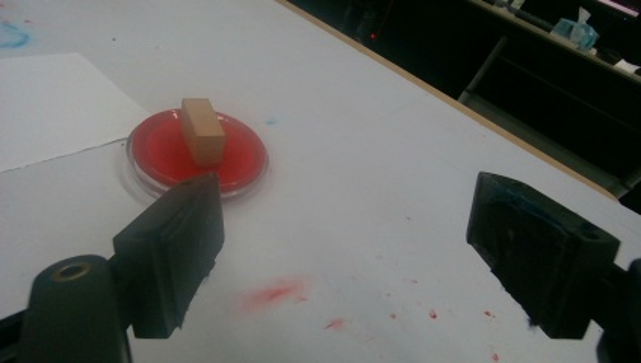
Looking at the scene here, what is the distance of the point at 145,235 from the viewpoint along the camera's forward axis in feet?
0.208

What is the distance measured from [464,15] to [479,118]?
75.7 cm

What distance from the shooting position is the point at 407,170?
10.99 inches

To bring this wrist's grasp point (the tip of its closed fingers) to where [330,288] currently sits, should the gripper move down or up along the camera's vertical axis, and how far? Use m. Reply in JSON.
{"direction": "down", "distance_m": 0.046}

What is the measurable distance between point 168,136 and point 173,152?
1.4 centimetres

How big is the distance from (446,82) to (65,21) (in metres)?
1.662

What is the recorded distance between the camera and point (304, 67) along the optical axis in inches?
14.43

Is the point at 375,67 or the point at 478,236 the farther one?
the point at 375,67

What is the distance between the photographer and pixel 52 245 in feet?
0.455

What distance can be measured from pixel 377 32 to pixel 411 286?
1.960 m

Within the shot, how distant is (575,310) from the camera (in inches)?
2.64

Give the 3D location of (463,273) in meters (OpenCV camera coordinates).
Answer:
(0.093, 0.058, 0.210)

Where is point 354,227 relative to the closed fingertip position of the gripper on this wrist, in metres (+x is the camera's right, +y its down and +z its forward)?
(0.013, 0.020, 0.095)

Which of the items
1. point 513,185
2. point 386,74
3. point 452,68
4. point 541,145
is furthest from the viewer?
point 452,68

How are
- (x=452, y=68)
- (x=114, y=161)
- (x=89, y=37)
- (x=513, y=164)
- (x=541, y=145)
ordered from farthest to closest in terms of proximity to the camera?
(x=452, y=68) → (x=541, y=145) → (x=513, y=164) → (x=89, y=37) → (x=114, y=161)

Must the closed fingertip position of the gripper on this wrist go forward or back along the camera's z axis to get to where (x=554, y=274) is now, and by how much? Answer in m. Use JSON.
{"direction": "back", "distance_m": 0.043}

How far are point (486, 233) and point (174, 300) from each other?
0.260 feet

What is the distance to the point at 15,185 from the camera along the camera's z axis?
153 mm

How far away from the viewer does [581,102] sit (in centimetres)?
132.8

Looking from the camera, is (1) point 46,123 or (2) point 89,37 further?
(2) point 89,37

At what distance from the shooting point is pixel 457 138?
364 millimetres

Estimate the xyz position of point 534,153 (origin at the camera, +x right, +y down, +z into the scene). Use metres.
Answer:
(0.303, -0.041, 0.459)

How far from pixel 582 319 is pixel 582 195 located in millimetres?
385

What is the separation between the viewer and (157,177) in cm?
16.8

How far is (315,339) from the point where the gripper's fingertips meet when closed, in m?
0.072

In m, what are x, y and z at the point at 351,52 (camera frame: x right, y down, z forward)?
(0.046, -0.184, 0.463)

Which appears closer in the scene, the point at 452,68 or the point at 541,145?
the point at 541,145
